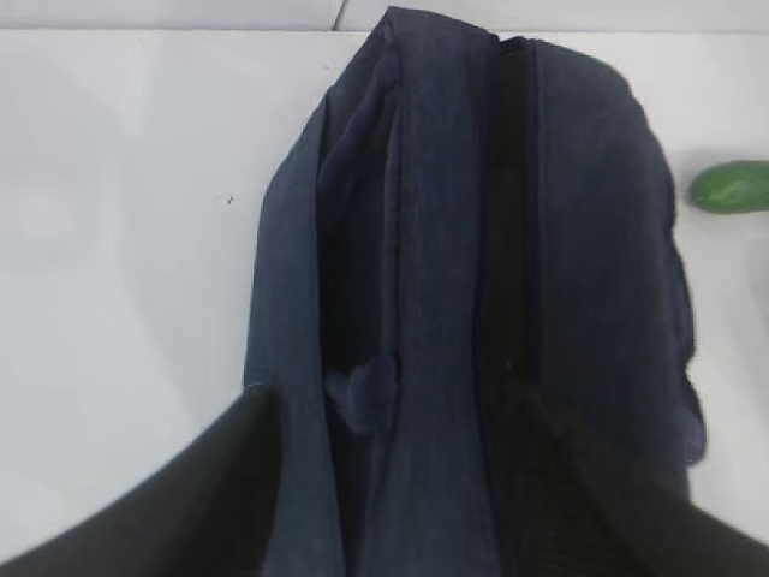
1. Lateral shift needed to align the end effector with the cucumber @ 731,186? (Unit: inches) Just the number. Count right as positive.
9.7
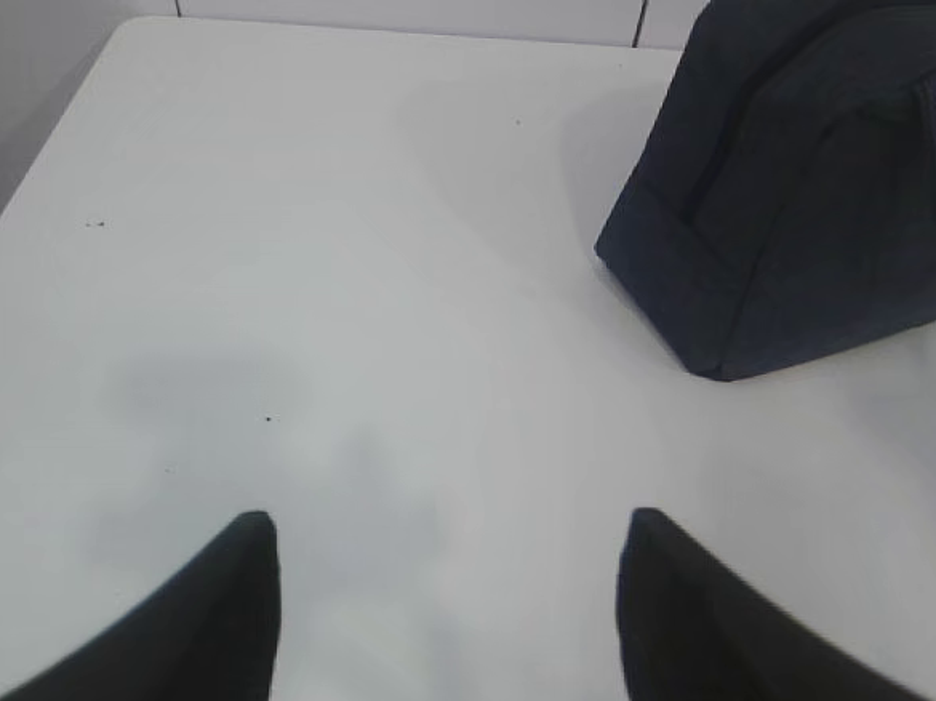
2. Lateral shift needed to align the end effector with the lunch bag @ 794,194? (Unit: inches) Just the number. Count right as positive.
6.4
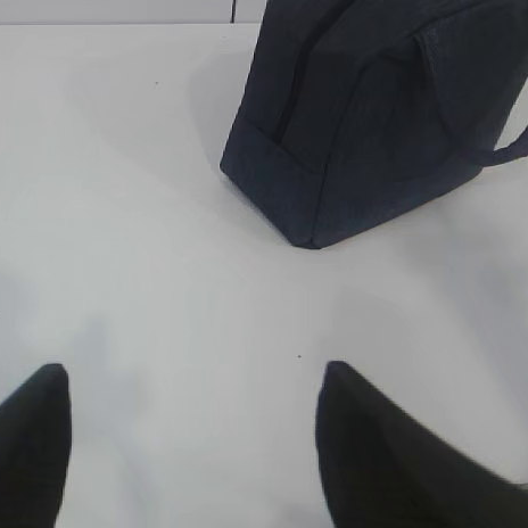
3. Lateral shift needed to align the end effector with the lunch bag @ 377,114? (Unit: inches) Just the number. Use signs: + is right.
5.0
